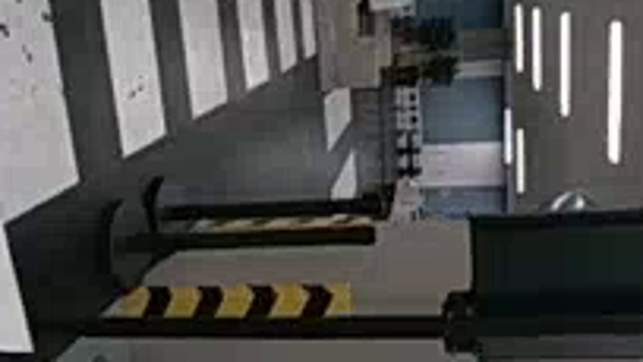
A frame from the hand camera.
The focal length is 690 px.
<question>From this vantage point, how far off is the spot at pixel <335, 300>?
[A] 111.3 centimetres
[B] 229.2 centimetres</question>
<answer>B</answer>
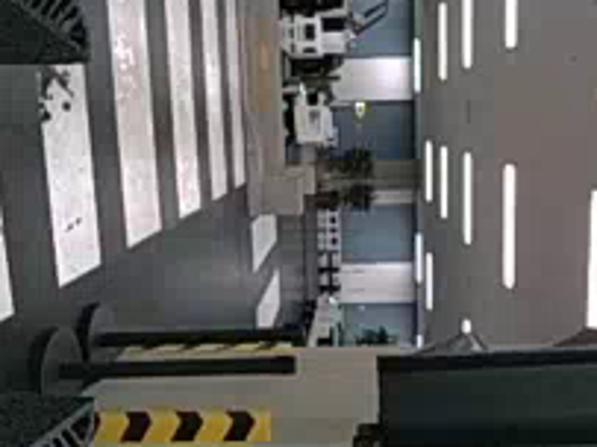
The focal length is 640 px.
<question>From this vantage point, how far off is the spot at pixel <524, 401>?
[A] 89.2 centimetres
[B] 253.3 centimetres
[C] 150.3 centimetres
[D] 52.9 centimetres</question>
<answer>C</answer>
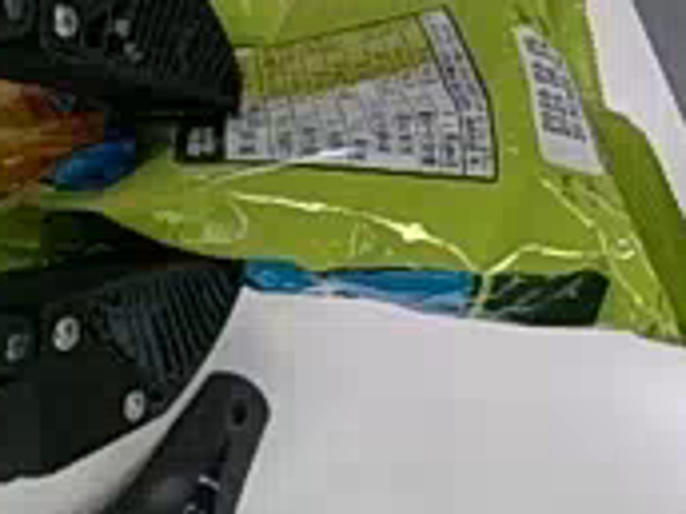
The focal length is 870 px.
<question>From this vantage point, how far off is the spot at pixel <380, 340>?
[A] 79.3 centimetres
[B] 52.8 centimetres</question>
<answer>B</answer>
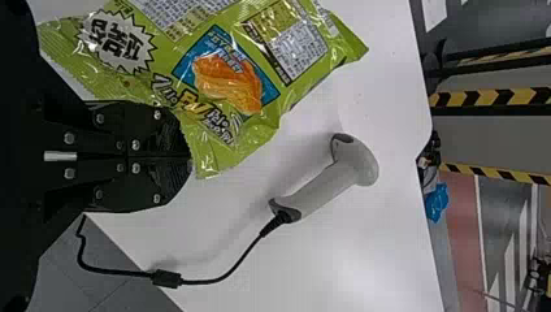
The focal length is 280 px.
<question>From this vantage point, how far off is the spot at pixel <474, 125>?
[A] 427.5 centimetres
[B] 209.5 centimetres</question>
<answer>B</answer>
